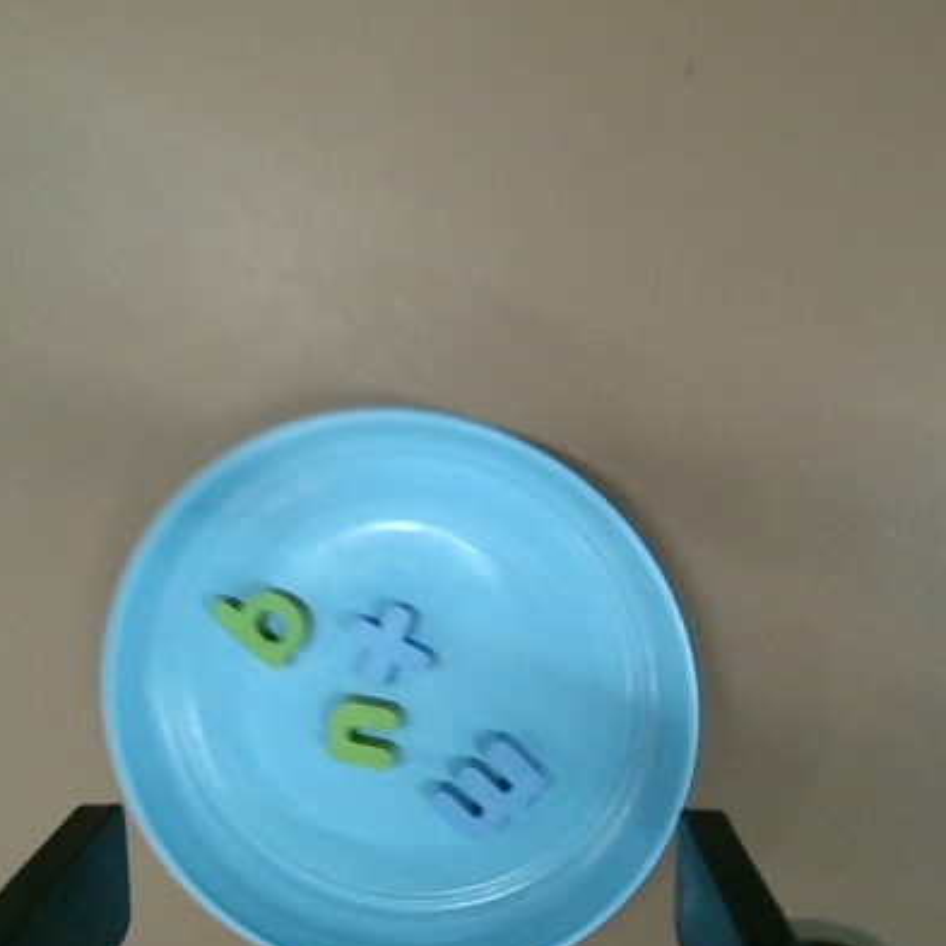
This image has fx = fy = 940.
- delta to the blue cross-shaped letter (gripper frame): Left by 1.5 cm, up by 0.3 cm and forward by 15.6 cm.
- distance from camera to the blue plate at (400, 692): 32.5 cm.
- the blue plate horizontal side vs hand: Left.
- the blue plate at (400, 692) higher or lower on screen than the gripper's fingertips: Higher.
